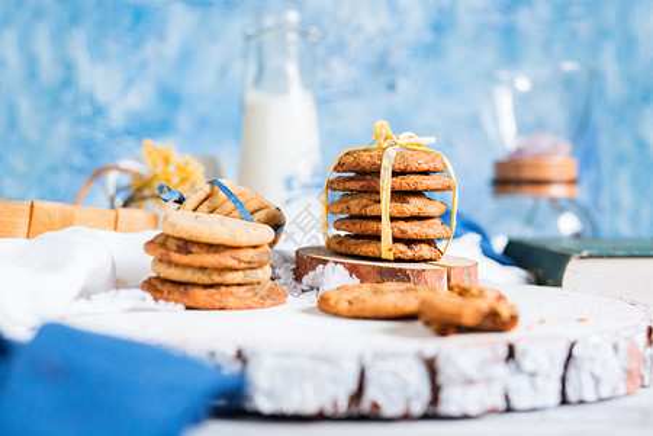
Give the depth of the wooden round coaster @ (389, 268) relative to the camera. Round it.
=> About 51 centimetres from the camera.
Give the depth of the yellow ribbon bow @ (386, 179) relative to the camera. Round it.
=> About 52 centimetres from the camera.
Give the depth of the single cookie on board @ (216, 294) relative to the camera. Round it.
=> About 46 centimetres from the camera.
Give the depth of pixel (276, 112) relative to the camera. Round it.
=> About 73 centimetres from the camera.
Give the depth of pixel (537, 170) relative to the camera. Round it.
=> About 96 centimetres from the camera.
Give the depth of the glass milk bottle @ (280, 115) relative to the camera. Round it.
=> About 73 centimetres from the camera.
